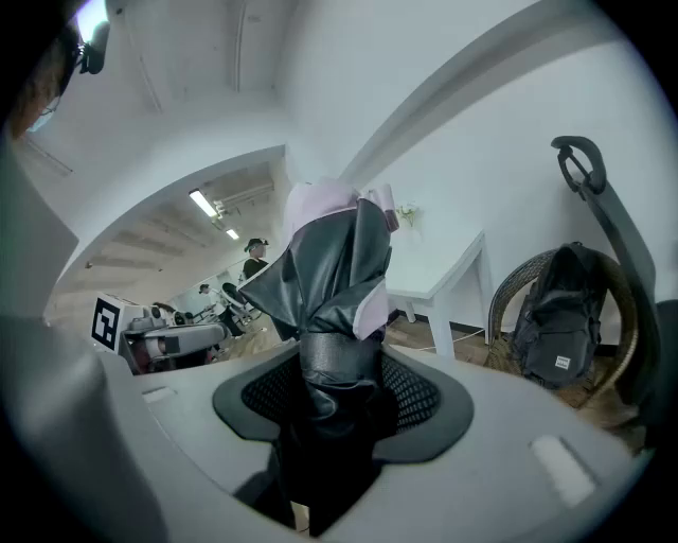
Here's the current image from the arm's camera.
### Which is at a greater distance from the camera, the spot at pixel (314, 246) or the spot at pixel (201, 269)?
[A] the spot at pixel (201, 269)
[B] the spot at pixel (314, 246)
A

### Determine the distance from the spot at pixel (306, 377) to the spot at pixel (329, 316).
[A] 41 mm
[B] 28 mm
A

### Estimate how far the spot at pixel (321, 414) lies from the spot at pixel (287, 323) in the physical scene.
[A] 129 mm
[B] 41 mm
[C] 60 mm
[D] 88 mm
C

